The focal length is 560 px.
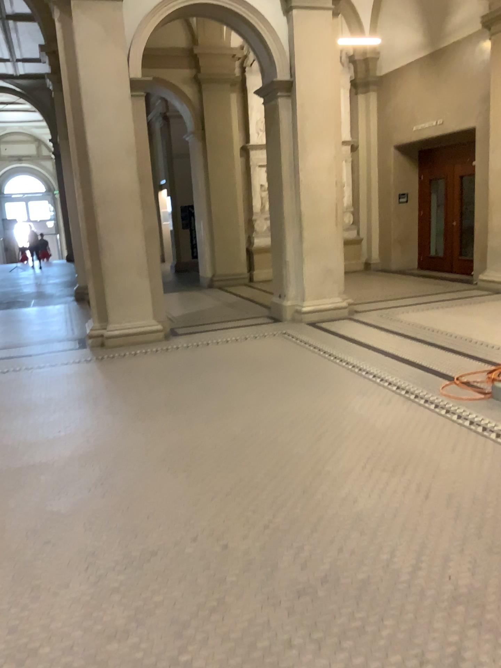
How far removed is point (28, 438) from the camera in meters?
4.02

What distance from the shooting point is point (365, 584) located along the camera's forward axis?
2.28 meters

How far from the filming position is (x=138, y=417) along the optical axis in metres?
4.33

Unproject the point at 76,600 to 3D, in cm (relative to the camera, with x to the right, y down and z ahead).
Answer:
(-71, 112, 227)

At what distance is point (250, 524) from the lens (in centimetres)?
277

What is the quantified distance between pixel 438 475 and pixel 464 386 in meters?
1.60

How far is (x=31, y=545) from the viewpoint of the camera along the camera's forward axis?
2.68m

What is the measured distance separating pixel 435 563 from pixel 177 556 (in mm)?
1137

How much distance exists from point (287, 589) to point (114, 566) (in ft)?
2.57

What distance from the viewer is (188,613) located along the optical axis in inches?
85.4

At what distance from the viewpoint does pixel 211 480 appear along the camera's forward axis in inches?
128

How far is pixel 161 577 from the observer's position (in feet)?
7.87

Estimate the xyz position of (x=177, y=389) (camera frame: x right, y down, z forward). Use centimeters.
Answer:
(-64, 56, 498)

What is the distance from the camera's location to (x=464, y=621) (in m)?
2.06

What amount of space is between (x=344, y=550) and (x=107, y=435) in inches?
82.1

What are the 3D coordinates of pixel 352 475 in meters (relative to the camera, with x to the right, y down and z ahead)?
(0.60, 0.86, 3.23)

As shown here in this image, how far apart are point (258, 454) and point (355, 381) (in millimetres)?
1630
